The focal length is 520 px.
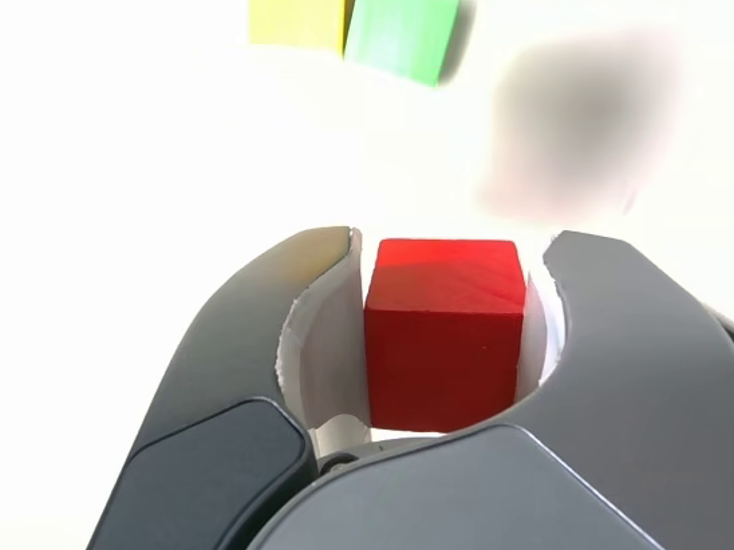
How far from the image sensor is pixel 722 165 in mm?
249

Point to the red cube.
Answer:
(445, 331)

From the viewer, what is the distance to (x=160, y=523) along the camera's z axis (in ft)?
0.196

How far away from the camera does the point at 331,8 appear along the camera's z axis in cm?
22.6

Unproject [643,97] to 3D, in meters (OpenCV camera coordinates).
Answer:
(0.128, -0.082, 0.242)

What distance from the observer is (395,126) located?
0.263m

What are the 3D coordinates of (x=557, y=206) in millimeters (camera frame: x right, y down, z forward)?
(97, -35, 267)

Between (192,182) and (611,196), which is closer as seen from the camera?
(611,196)

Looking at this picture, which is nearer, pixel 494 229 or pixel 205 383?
pixel 205 383

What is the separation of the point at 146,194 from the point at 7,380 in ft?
0.641

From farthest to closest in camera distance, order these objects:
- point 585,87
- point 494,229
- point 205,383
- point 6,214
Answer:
point 6,214
point 494,229
point 585,87
point 205,383

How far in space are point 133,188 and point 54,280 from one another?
0.091 metres

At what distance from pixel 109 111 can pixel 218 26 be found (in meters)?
0.079

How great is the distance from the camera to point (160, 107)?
27.5cm

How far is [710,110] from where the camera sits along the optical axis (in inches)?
9.48

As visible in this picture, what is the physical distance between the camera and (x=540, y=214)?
0.270 metres

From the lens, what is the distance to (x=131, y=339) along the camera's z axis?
338mm

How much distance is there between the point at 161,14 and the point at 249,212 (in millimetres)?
107
